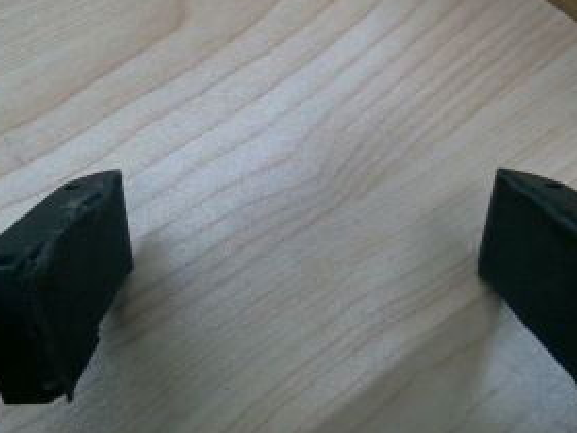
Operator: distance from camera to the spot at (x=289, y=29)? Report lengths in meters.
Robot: 0.129 m
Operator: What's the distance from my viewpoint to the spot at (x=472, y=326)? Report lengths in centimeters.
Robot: 9.7 cm
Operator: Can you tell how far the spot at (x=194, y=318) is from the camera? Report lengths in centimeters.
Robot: 9.5 cm
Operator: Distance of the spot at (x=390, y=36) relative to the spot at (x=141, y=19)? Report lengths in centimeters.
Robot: 7.3 cm
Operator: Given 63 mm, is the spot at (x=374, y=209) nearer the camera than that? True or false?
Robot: false
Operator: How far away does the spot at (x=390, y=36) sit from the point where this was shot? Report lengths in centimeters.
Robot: 12.9 cm
